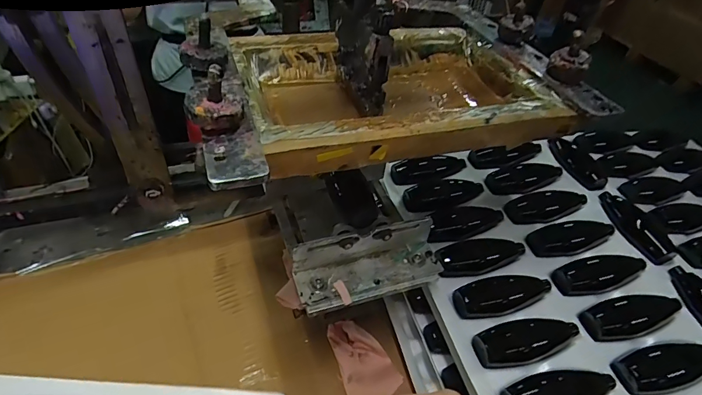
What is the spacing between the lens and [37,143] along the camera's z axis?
3.983 feet

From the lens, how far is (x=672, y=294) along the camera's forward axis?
1.396 ft

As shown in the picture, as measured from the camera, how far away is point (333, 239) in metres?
0.35

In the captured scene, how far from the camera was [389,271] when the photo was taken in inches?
14.93

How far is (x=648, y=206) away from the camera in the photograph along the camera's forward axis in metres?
0.52

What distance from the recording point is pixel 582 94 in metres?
0.31

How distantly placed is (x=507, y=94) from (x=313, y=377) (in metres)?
0.35

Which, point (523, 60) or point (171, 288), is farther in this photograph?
point (171, 288)

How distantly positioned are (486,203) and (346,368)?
262 mm

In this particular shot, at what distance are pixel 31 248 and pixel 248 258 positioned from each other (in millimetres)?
303

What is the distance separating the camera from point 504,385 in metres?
0.35

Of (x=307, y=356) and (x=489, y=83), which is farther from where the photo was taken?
(x=307, y=356)

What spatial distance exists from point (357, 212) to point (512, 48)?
0.662ft

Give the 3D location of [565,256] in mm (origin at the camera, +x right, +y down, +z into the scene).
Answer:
(246, 68, 461)

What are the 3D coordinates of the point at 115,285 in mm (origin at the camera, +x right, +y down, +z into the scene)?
(-297, 110, 494)

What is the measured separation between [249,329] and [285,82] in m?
0.30

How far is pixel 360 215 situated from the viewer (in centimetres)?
37.4

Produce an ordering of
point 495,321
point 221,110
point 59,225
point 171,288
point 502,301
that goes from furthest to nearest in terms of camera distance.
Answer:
point 59,225, point 171,288, point 502,301, point 495,321, point 221,110

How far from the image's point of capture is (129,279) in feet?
1.66

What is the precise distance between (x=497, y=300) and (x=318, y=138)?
1.038 ft

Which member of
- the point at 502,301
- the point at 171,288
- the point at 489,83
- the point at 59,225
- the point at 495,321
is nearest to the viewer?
the point at 489,83

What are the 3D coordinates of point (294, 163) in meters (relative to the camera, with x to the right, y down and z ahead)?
(-0.035, -0.021, 0.249)

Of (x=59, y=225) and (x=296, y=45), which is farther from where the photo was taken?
(x=59, y=225)
